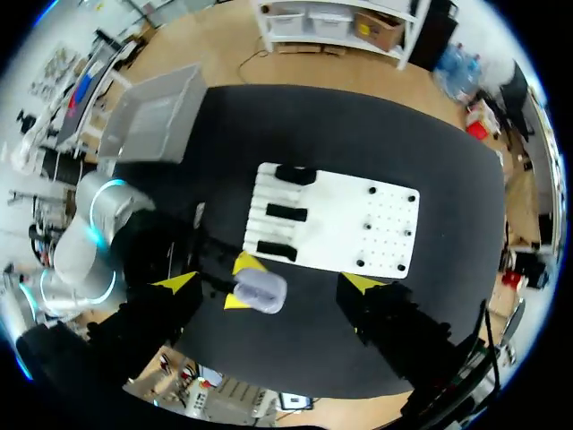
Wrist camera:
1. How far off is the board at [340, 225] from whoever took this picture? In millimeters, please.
Close to 293 mm.
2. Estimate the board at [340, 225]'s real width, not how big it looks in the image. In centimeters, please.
Maybe 16.0 cm.
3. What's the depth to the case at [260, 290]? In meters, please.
0.168 m or so.
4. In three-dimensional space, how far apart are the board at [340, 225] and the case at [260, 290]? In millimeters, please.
About 180 mm apart.
